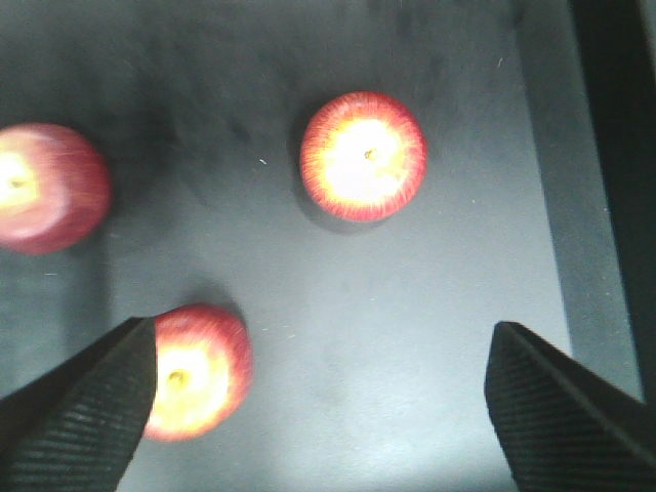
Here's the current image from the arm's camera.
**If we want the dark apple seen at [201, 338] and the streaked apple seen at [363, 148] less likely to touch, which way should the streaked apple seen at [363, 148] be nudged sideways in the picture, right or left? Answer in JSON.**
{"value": "right"}

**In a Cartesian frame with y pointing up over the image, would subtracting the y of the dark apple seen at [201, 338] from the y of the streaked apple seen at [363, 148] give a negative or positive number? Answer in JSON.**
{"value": "positive"}

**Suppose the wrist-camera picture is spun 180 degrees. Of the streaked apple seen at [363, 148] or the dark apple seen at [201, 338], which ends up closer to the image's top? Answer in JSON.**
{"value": "the dark apple"}

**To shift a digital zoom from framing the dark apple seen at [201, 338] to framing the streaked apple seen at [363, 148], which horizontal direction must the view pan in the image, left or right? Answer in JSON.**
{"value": "right"}

